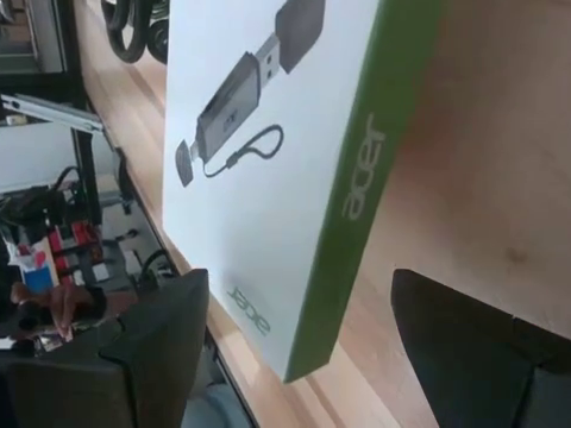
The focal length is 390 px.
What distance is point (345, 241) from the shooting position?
3.14 inches

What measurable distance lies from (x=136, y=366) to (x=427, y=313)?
2.48 inches

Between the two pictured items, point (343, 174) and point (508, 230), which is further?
point (508, 230)

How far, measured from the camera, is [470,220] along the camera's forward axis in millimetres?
104

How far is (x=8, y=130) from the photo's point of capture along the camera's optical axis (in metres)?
3.462

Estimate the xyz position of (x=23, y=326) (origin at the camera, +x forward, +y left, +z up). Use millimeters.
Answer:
(499, 356, -152)

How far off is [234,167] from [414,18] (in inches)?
1.96

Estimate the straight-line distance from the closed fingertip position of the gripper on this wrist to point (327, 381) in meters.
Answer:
0.093

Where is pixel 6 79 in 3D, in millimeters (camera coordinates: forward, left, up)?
(501, 380, 184)

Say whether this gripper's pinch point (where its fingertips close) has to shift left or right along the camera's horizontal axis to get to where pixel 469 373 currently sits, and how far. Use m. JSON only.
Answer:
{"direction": "right", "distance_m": 0.031}

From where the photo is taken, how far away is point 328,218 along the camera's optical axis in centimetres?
7.4

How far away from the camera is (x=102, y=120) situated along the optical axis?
1.612 feet

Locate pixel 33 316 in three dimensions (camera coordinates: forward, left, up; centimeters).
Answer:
(50.7, 34.6, -14.2)

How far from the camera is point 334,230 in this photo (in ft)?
0.250

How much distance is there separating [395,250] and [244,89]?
73 millimetres

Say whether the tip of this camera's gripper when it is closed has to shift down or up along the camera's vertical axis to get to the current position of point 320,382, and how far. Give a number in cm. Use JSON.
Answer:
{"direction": "down", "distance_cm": 6.1}

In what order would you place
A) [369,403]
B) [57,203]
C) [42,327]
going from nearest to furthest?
[369,403] < [42,327] < [57,203]

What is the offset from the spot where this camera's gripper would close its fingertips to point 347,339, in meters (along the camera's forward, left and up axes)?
(0.050, -0.021, -0.032)

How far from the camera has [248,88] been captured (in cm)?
8.4

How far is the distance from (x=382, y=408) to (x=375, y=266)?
0.193 feet

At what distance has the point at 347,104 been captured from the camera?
0.064 metres

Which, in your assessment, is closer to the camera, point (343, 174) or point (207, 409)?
point (343, 174)

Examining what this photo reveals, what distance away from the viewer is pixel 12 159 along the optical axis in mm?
3489

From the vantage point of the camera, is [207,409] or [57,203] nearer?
[207,409]

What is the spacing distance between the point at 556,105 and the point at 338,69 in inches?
1.99

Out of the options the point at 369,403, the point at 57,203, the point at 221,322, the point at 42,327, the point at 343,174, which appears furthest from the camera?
the point at 57,203

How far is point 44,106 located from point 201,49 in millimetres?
525
